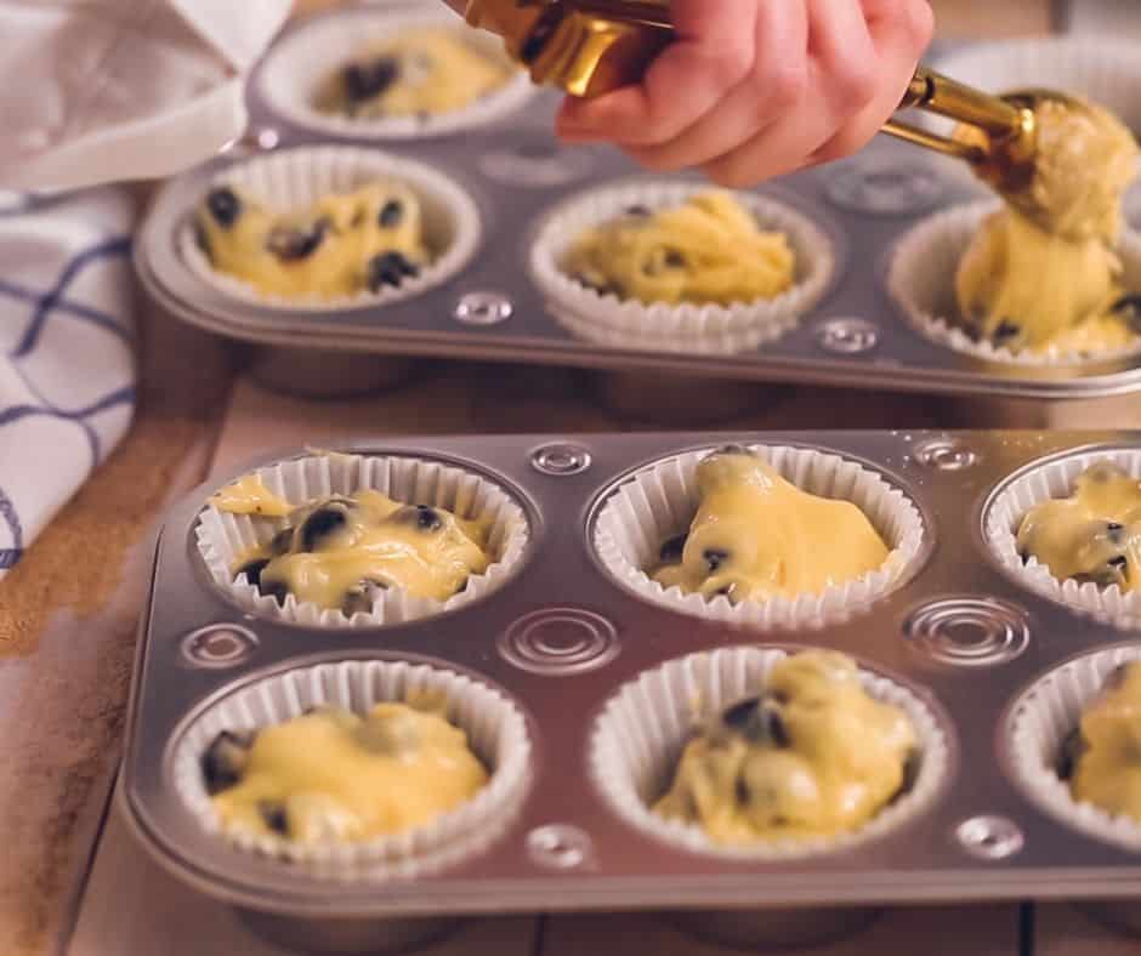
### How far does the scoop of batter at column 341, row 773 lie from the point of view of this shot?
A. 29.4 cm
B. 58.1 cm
B.

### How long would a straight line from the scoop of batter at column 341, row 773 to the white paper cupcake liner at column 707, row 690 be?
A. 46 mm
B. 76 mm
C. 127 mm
B.

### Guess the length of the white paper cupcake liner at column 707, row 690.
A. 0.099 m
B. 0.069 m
B.

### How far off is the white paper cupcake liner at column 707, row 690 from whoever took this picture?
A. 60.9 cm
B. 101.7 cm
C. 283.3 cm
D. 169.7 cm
A.

